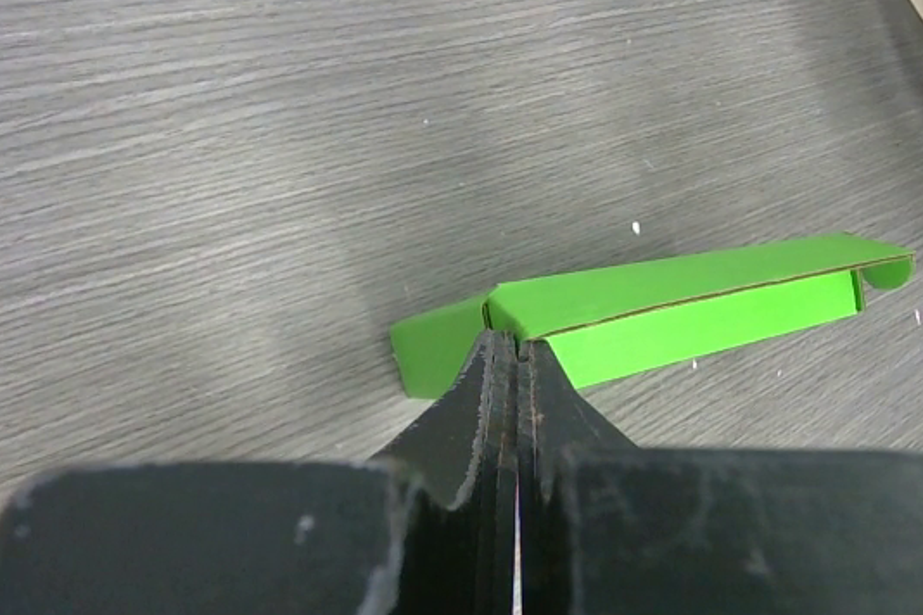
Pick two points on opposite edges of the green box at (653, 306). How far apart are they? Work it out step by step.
True size ≈ 2.8 cm
Edges: (646, 261), (662, 365)
Apparent size = √((662 - 646)² + (365 - 261)²) = 105 px
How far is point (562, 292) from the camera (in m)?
0.161
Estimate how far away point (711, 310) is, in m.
0.187
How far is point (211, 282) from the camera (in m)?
0.203
